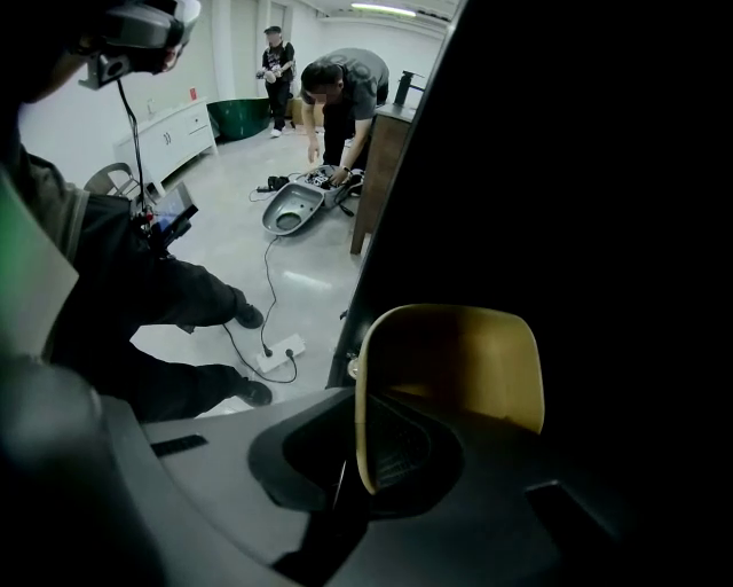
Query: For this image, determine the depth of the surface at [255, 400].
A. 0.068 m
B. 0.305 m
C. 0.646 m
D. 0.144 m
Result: C
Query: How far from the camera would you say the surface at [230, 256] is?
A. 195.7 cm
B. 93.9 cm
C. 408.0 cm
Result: B
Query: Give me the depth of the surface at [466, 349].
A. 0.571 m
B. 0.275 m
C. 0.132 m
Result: C
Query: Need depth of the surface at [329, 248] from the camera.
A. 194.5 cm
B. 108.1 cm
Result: B
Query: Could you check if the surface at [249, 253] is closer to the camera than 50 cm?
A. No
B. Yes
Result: A
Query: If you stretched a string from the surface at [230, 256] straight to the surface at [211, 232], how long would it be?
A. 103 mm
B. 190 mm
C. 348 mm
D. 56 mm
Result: C
